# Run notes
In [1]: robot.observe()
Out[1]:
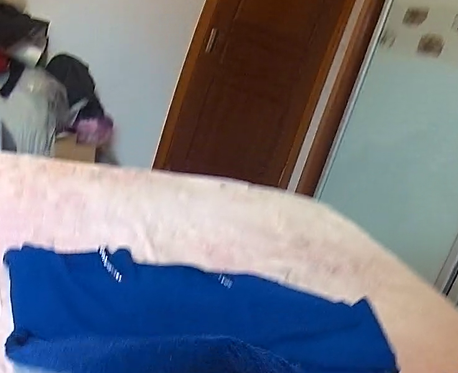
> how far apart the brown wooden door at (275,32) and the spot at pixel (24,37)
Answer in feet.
4.8 feet
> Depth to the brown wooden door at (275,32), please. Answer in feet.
9.0 feet
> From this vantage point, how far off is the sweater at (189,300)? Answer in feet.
1.7 feet
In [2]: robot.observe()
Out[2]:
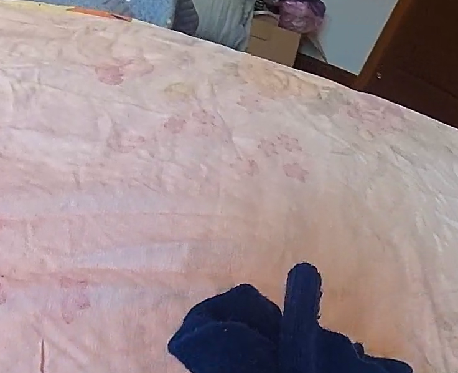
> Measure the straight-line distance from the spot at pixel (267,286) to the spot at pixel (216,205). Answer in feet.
0.2 feet
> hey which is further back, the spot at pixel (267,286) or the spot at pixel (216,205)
The spot at pixel (216,205)
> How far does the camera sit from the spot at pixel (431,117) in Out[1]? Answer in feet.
4.4 feet
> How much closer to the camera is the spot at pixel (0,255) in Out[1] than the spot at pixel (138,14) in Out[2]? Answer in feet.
0.7 feet
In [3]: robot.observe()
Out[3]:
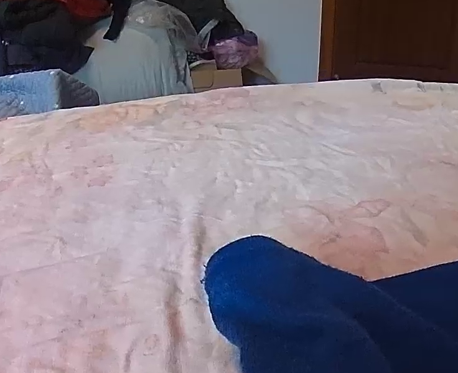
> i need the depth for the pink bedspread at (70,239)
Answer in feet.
1.1 feet
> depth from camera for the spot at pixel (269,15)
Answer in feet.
7.2 feet
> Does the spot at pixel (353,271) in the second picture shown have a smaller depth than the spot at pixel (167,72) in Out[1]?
Yep
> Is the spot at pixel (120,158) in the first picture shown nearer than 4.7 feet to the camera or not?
Nope
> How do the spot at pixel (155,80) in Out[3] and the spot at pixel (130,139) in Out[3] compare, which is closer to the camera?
The spot at pixel (130,139) in Out[3]
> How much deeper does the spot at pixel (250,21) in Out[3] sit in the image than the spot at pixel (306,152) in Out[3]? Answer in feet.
5.7 feet
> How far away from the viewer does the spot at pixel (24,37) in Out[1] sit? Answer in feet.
6.3 feet
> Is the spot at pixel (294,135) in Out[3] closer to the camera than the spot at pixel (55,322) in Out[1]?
Nope
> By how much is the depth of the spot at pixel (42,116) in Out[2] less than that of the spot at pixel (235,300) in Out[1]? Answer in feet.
0.7 feet
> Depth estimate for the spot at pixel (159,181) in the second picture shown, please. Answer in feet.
1.0 feet
